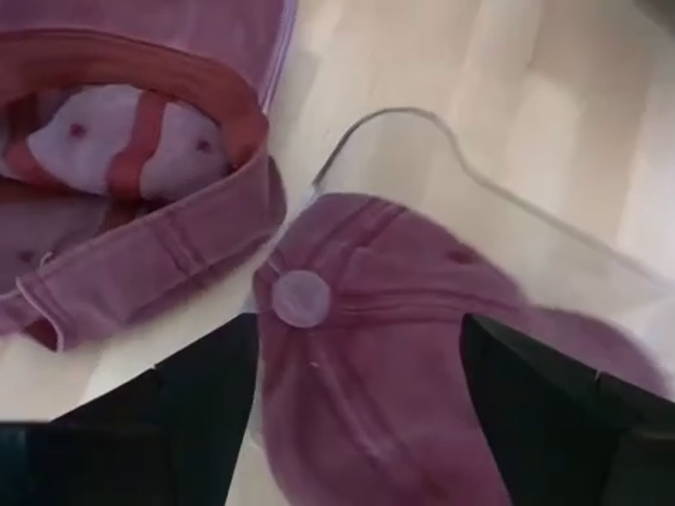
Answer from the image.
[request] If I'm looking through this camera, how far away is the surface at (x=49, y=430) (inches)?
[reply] 1.3 inches
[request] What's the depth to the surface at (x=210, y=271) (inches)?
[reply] 10.3 inches
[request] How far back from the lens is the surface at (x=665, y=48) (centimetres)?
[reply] 37.4 centimetres
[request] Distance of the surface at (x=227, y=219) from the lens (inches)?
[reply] 8.4 inches
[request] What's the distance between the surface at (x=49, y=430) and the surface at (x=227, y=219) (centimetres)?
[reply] 18.4 centimetres
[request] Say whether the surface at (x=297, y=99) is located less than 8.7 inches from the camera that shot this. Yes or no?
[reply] no
